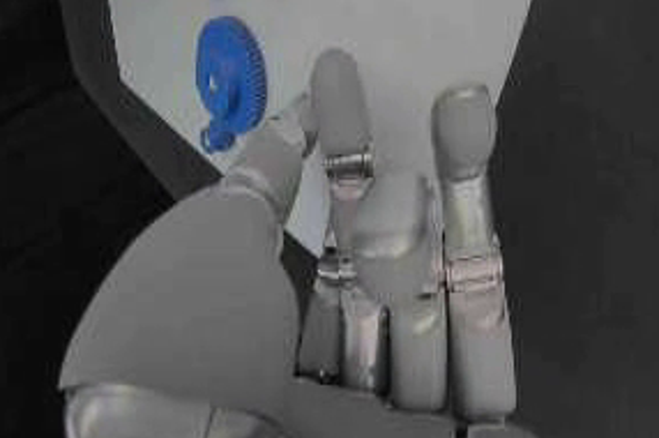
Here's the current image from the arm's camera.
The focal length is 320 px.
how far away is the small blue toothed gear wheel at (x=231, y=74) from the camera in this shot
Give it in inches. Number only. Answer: 6.8
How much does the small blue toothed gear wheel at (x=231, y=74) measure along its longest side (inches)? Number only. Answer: 3.0
